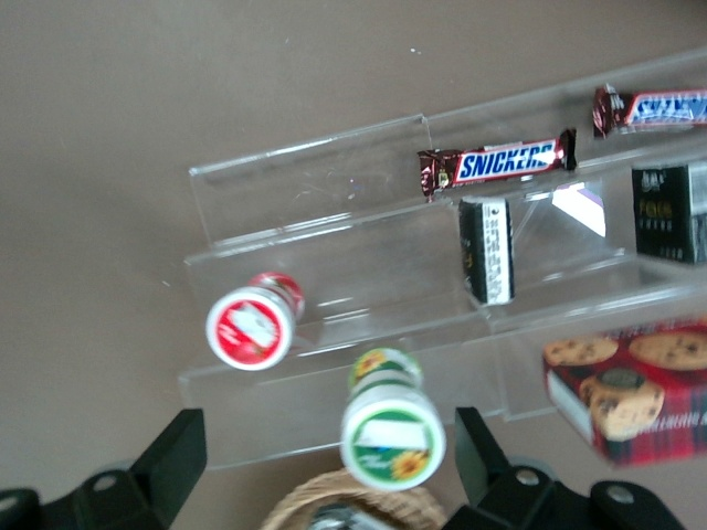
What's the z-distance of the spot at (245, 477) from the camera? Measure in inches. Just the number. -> 19.2
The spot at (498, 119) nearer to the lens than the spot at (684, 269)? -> Nope.
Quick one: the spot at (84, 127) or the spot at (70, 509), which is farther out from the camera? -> spot at (84, 127)
